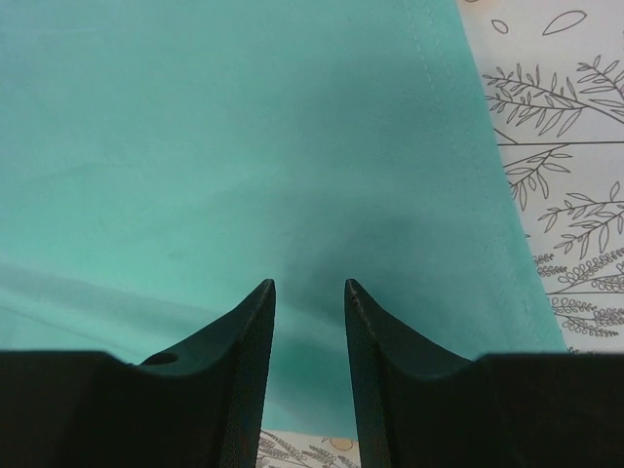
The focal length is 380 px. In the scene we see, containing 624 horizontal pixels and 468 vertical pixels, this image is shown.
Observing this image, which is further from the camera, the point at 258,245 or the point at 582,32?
the point at 258,245

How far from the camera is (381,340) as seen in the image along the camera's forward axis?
0.283 ft

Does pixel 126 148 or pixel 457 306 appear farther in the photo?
pixel 126 148

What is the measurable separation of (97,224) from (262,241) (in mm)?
93

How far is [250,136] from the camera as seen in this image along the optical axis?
0.518 ft

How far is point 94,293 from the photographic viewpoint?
213 mm

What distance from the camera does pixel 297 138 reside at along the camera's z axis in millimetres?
152

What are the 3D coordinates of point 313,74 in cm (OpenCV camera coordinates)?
(0.0, -6.1, 14.3)

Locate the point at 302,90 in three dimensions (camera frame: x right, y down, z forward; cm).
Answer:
(-0.4, -5.7, 14.6)

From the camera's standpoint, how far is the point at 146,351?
21.5cm

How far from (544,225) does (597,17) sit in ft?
0.216

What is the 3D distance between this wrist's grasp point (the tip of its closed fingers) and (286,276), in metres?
0.027

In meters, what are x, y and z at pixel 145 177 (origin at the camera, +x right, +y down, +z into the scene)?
(-0.078, -0.028, 0.179)

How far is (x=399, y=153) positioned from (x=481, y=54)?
4.1cm

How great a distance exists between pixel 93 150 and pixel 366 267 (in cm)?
14.1

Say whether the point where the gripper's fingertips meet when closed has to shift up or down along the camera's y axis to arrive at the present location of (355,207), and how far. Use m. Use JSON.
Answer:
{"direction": "up", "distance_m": 0.032}

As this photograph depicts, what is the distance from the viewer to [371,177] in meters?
0.149

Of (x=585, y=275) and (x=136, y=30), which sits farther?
(x=136, y=30)

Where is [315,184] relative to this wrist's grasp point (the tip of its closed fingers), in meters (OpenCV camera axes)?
(0.003, -0.041, 0.007)

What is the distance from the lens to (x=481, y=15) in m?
0.122

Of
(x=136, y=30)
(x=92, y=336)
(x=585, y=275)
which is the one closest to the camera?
(x=585, y=275)

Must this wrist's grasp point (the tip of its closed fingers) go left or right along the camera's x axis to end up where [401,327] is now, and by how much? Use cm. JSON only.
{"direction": "right", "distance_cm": 2.4}

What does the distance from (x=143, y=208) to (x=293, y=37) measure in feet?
0.346

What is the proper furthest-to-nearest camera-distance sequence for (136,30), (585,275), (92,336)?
(92,336) > (136,30) > (585,275)

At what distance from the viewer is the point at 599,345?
14.4 centimetres

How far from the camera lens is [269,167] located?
0.160 m
